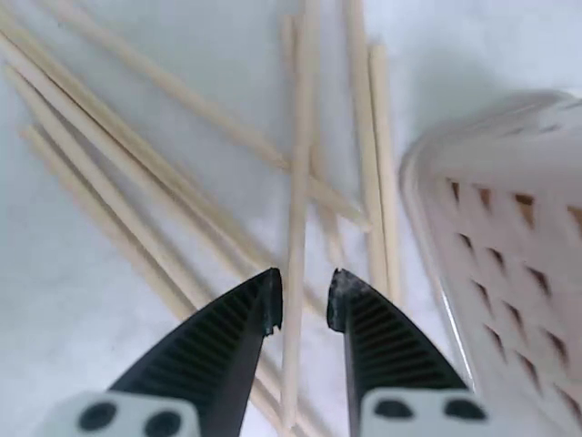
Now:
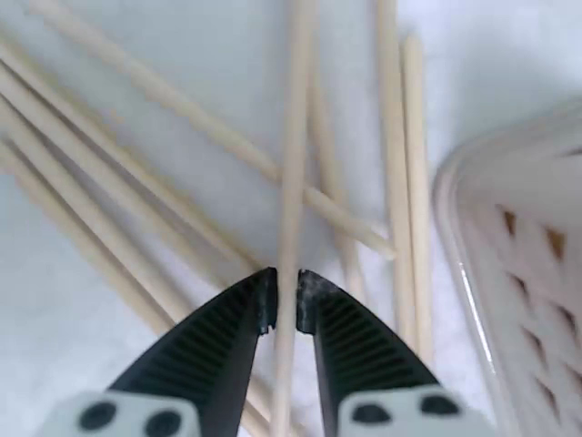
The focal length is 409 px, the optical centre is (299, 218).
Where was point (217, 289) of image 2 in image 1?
[220, 261]
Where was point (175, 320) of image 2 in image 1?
[184, 289]
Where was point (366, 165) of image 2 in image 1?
[344, 152]
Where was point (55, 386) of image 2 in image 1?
[76, 351]
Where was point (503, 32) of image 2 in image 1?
[450, 42]
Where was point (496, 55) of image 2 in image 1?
[445, 60]
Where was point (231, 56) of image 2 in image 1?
[230, 63]
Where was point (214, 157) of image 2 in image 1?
[216, 146]
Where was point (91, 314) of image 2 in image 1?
[110, 284]
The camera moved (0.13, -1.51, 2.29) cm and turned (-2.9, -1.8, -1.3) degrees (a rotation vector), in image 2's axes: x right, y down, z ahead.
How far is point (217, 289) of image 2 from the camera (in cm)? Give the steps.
Same point in image 1: (220, 261)
Lens distortion: small
Corrected for the turn = (220, 261) rotated by (2.9, 1.8, 1.3) degrees = (233, 238)
Parallax in y = 238 - 289 = -51 px
Pixels from centre = 238 - 218 = 20 px
Depth = (focal length · move down - pixels from centre · move ahead) / parallax = (409 · (-1.51) - 20 · 2.29) / (-51) = (-617.59 - 45.8) / (-51) = -663.39 / (-51) = 13.0 cm
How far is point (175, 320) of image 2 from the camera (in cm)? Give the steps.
Same point in image 1: (184, 289)
Lens distortion: small
Corrected for the turn = (184, 289) rotated by (2.9, 1.8, 1.3) degrees = (197, 265)
Parallax in y = 265 - 320 = -55 px
Pixels from centre = 265 - 218 = 47 px
Depth = (focal length · move down - pixels from centre · move ahead) / parallax = (409 · (-1.51) - 47 · 2.29) / (-55) = (-617.59 - 107.63) / (-55) = -725.22 / (-55) = 13.2 cm
